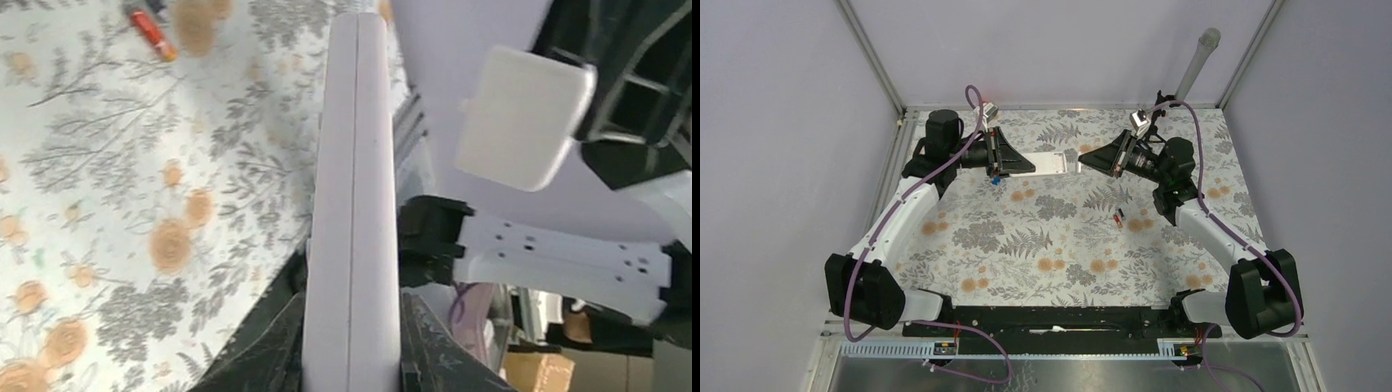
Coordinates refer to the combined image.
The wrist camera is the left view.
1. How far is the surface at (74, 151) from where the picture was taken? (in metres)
0.385 m
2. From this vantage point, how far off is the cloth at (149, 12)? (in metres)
0.439 m
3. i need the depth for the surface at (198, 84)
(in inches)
19.0 in
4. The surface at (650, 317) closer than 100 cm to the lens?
yes
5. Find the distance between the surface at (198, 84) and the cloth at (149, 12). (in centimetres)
6.5 cm
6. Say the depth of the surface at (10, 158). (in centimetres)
34.7 cm
